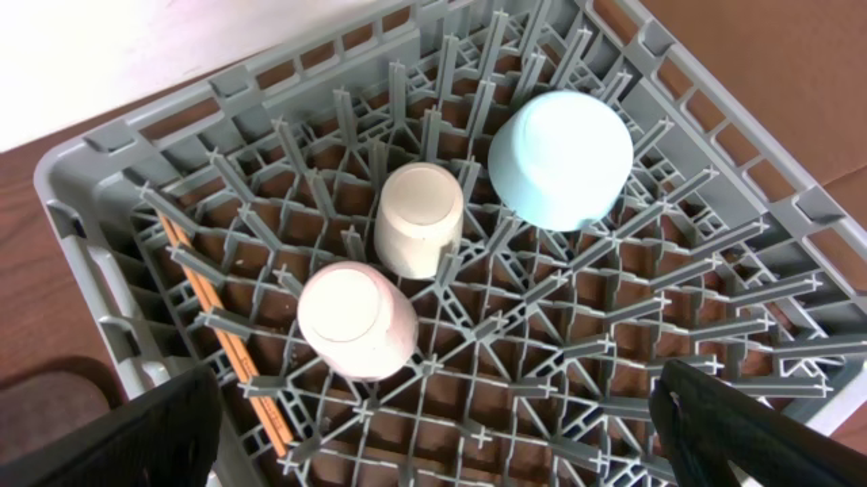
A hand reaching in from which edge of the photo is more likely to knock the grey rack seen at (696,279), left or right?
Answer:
Right
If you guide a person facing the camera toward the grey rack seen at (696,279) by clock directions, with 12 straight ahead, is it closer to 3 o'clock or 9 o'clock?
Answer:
9 o'clock
